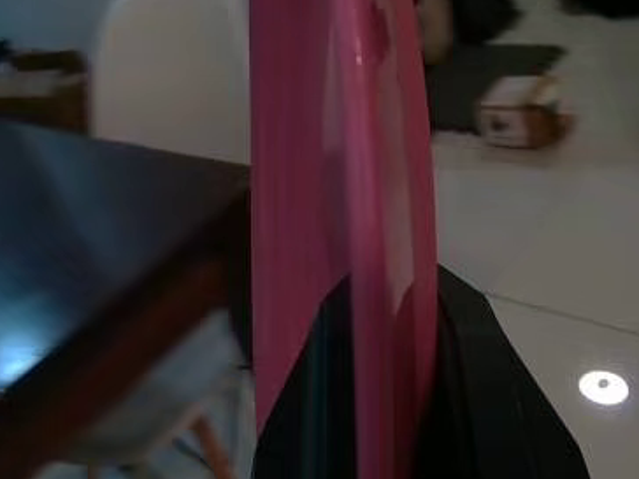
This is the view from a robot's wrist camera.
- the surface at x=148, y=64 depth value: 945 millimetres
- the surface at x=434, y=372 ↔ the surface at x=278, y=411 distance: 21 millimetres
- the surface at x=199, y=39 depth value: 897 millimetres
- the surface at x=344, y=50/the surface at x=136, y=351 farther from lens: the surface at x=136, y=351
